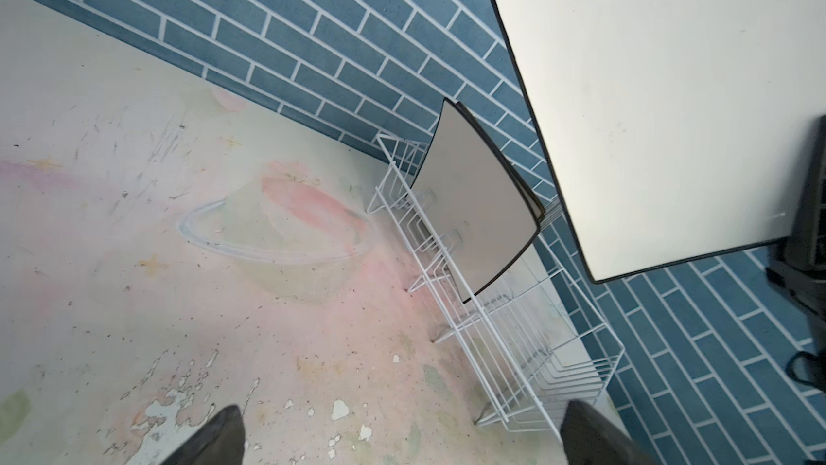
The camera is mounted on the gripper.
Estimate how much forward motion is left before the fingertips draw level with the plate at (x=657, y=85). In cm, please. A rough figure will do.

14 centimeters.

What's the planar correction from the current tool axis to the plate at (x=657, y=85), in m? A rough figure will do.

You'd move 0.15 meters right and 0.07 meters up.

